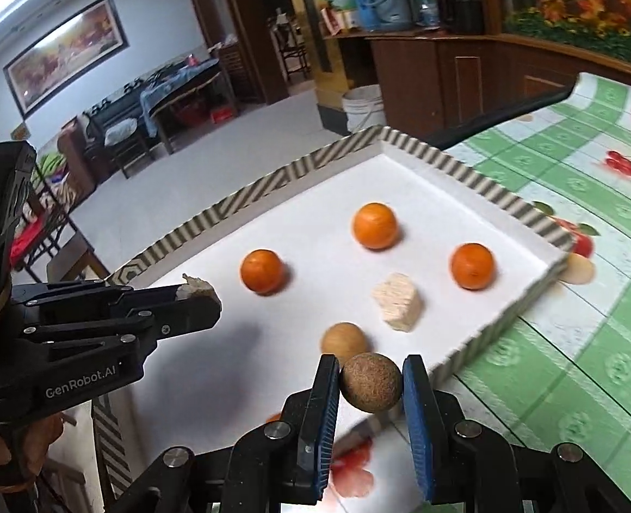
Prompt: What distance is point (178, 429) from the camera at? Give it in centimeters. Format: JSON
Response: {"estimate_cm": 19.1}

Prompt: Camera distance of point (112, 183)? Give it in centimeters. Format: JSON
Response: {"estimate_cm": 350.3}

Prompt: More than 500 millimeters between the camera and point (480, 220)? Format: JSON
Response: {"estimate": false}

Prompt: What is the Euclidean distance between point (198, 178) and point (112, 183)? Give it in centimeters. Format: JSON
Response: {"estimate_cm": 187.5}

